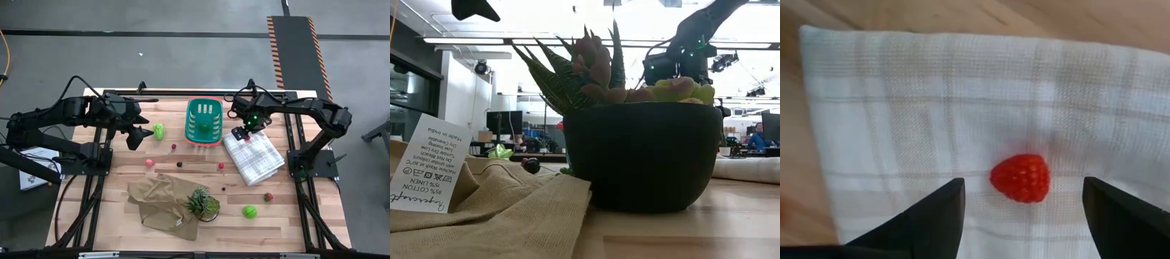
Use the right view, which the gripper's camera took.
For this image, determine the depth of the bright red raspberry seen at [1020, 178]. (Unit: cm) 12.5 centimeters.
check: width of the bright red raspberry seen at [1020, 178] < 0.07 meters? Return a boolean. True
